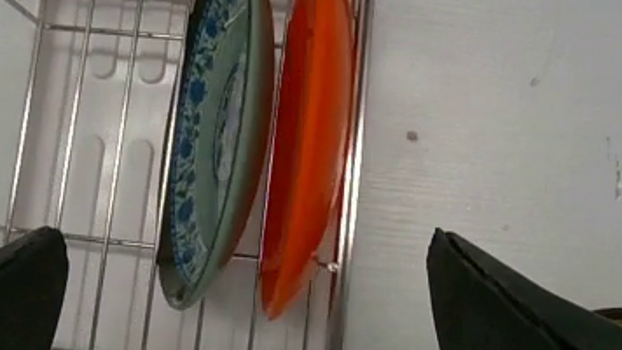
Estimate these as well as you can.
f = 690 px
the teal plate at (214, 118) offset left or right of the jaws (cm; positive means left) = +2.3
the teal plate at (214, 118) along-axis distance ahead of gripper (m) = 0.142
